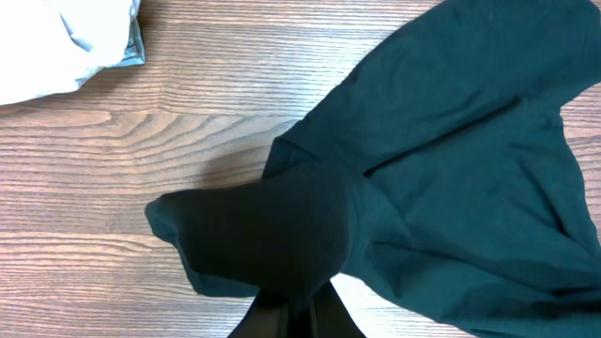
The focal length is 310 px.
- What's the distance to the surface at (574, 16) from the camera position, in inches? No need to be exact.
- 12 in
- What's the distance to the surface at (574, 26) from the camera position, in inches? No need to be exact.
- 12 in
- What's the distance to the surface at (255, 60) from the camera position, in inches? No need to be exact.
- 12 in
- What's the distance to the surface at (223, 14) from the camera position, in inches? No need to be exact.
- 12 in
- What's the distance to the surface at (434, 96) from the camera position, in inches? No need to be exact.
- 12 in
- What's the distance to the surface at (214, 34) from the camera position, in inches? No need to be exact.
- 12 in
